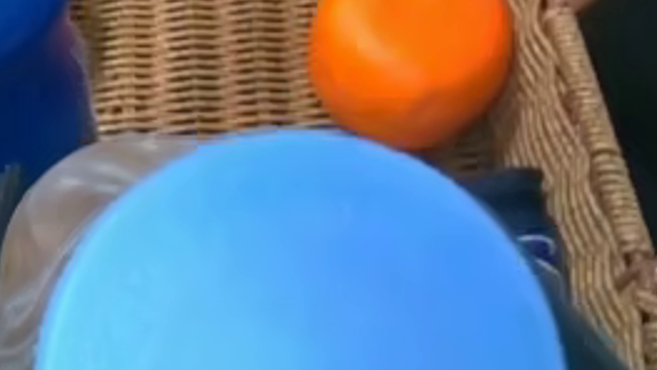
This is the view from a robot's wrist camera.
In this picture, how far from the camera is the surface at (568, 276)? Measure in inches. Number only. 11.3
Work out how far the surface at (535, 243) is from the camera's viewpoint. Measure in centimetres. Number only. 28.7
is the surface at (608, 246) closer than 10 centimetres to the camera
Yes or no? no
